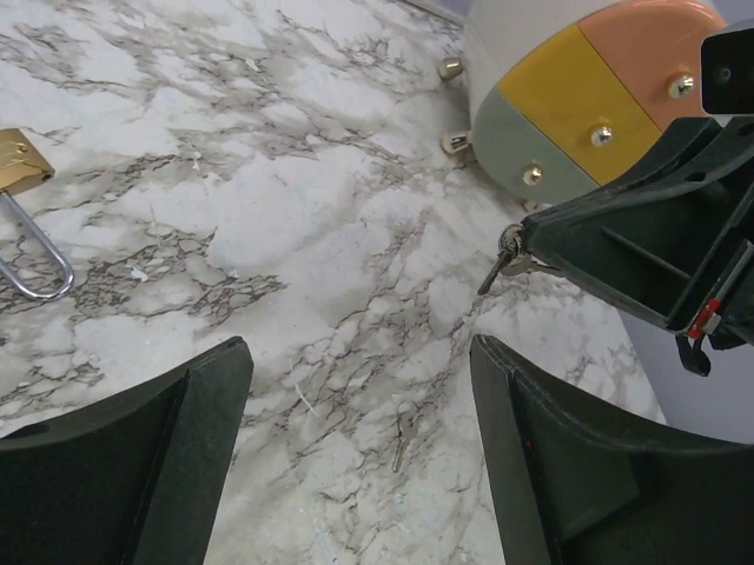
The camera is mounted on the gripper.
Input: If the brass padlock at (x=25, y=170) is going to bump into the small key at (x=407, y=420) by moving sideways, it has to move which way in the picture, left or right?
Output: Right
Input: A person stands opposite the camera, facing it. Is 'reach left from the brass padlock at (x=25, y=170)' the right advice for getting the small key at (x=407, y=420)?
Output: Yes
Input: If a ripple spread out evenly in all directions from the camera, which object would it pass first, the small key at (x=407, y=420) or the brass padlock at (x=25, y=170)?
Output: The brass padlock
